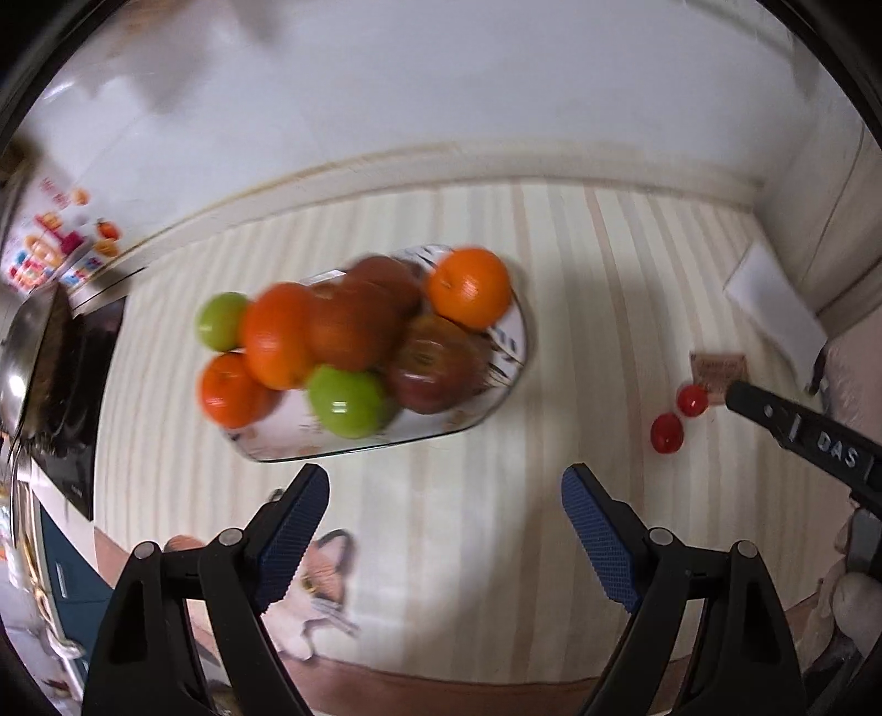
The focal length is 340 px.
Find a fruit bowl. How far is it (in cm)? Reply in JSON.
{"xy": [289, 433], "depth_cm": 26.0}
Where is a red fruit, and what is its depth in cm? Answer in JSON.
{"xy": [666, 433], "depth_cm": 20.8}
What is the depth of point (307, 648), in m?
0.205
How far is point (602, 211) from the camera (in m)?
0.302
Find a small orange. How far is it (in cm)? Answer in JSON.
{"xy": [469, 287], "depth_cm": 22.5}
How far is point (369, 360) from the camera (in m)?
0.195
